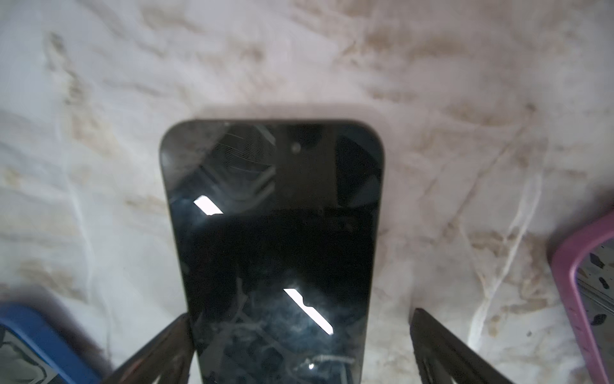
Give me the range from the camera to pixel [105, 188]. Report lengths in cm. -> 7.9 centimeters
Give me the range from the camera to pixel [506, 63]. Report lengths in cm. -> 7.1 centimeters
Give me the range from the camera to pixel [227, 59]. Report lengths in cm. -> 6.9 centimeters
Give me the range from the camera to pixel [271, 237]. Report lengths in cm. -> 7.9 centimeters
Give me the range from the camera to pixel [389, 109]. Report lengths in cm. -> 7.4 centimeters
Give me the range from the camera to pixel [202, 215]. Report lengths in cm. -> 7.6 centimeters
